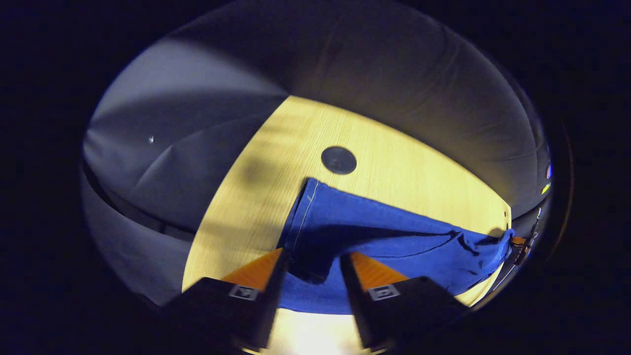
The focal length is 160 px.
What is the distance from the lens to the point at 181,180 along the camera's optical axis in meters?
0.300

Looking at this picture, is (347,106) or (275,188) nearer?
(275,188)

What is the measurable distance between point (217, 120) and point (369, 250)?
15.63 inches

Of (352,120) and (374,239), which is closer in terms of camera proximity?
(374,239)

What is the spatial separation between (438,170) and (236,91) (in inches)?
18.24

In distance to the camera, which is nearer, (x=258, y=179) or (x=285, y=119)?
(x=258, y=179)

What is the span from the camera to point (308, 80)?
0.215m

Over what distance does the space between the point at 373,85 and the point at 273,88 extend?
18.9cm

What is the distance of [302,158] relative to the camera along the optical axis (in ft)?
0.767

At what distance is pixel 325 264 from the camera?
162 millimetres

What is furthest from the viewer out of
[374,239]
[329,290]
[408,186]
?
[408,186]

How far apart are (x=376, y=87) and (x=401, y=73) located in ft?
0.173

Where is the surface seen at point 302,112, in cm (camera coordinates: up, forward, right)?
(15.0, 28.0, -2.6)

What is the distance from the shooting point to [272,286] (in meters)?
0.076

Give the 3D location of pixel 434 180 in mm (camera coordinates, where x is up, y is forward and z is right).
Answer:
(1, 258, 244)

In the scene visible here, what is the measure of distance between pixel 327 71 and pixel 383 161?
0.194m

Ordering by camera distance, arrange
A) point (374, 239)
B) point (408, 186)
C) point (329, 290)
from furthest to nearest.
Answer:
point (408, 186)
point (374, 239)
point (329, 290)

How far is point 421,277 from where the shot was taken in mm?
62

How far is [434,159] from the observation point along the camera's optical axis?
285 millimetres

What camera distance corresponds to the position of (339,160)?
240 mm

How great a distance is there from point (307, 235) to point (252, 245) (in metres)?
0.071

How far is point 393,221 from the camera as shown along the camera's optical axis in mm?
198

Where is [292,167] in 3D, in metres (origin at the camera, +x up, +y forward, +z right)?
(0.021, 0.224, -0.034)
